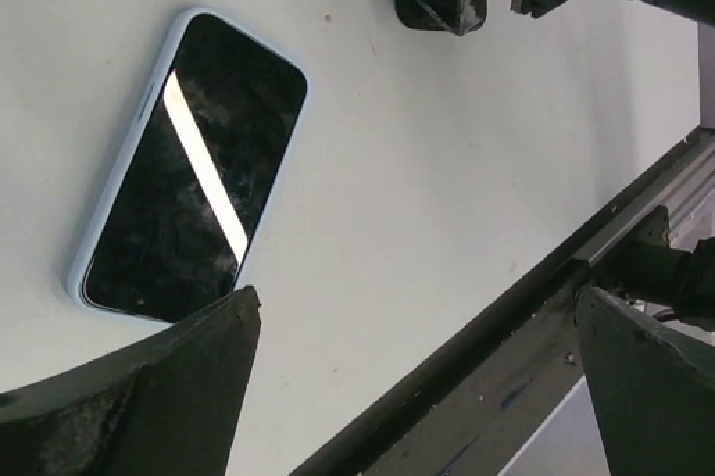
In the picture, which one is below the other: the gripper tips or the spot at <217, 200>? the gripper tips
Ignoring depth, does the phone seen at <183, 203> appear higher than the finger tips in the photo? yes
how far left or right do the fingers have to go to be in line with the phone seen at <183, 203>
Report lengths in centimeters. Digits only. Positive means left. +11.1
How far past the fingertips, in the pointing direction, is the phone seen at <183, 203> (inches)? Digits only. 3.7
